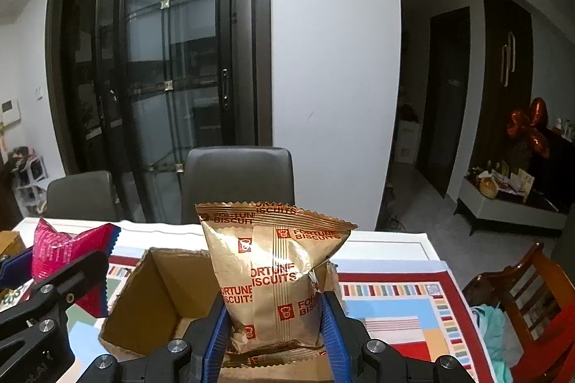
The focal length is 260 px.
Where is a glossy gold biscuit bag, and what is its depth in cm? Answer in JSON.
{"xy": [266, 249], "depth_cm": 9.7}
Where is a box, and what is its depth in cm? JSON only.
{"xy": [171, 288], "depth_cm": 33.7}
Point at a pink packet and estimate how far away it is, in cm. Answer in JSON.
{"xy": [56, 249], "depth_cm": 10.2}
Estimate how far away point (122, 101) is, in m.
1.19
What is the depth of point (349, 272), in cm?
48.1
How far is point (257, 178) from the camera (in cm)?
80.4
